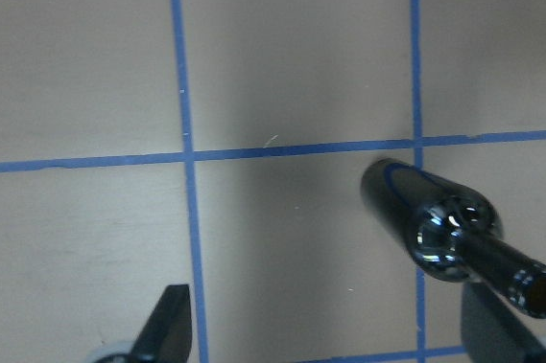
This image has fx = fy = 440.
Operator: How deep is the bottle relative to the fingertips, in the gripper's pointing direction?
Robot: 147 mm
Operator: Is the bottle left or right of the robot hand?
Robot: right
